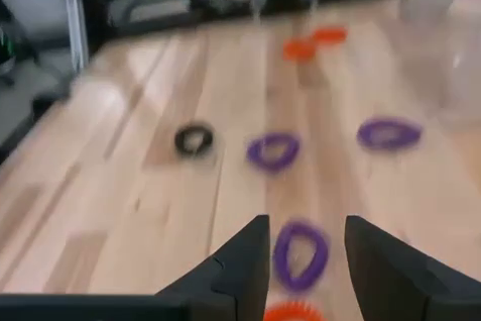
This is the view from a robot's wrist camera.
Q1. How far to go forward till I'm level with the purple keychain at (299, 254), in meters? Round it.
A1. 0.10

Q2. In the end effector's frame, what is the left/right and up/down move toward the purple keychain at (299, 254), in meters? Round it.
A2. right by 0.01 and down by 0.08

